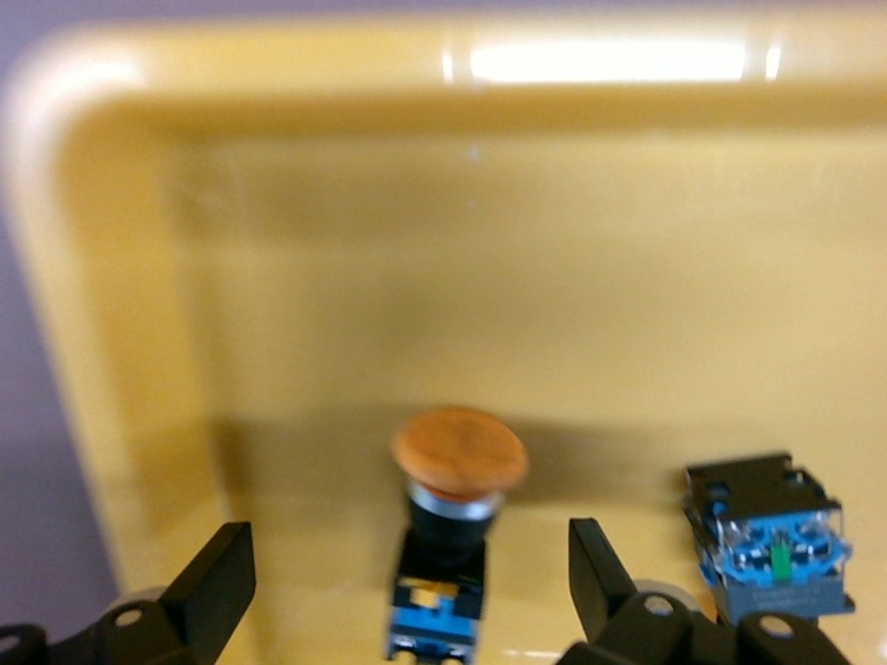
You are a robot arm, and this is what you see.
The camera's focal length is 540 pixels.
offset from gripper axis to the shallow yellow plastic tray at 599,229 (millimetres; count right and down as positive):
54, -90
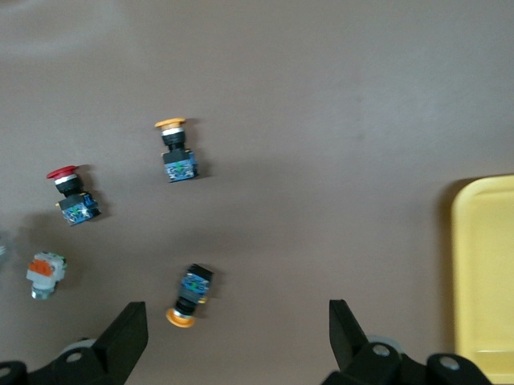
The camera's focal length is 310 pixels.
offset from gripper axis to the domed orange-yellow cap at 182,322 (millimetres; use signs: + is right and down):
-92, 148
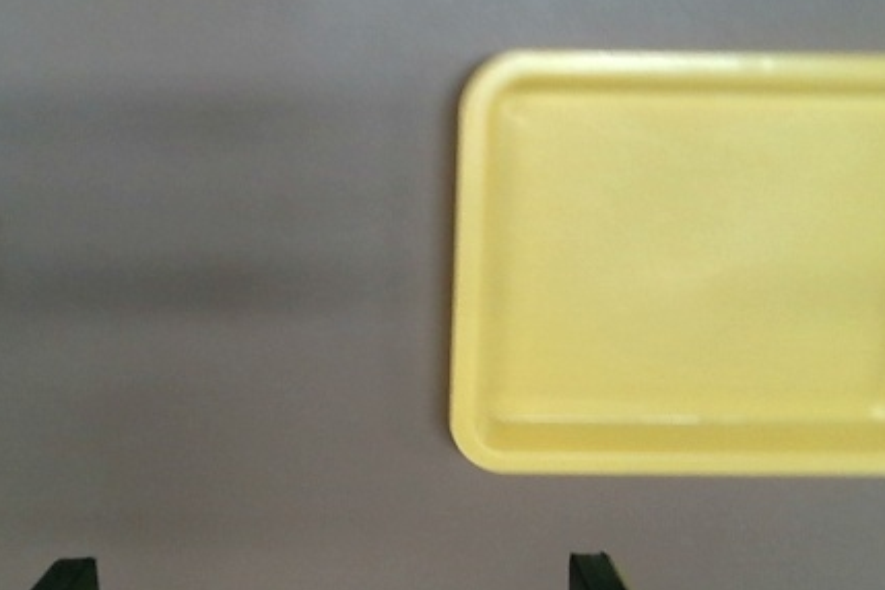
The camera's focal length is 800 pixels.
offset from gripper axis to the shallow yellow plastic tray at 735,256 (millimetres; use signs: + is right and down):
234, -34
